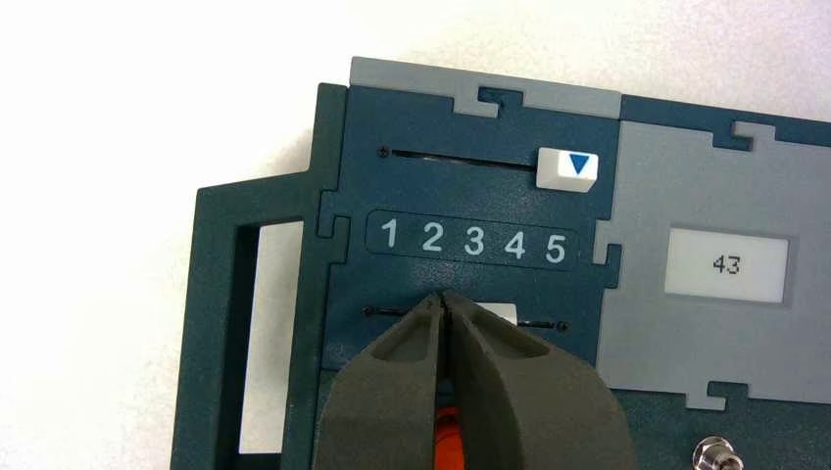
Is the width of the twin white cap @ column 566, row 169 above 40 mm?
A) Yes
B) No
B
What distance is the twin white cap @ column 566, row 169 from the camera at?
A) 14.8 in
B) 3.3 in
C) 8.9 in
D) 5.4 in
D
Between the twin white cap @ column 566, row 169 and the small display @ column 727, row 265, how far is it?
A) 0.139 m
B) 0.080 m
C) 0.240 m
B
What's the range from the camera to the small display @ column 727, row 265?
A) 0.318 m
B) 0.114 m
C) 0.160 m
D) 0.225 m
C
